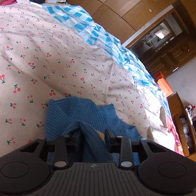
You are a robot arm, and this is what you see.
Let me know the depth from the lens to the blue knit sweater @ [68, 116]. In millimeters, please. 200
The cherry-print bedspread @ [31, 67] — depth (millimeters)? 198
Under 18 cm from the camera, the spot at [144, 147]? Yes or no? yes
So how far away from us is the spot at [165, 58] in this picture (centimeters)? 241.3
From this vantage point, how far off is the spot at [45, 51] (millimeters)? 263
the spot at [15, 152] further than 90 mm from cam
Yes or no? no
